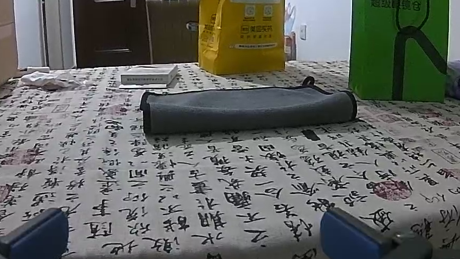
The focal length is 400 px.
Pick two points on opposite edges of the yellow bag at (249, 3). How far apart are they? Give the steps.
Physical size ≈ 19.6 cm
Edge pixels: (200, 3), (284, 4)
Apparent size = √((284 − 200)² + (4 − 3)²) = 84 px
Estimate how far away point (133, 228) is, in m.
0.294
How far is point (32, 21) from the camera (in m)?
3.398
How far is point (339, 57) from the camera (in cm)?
185.9
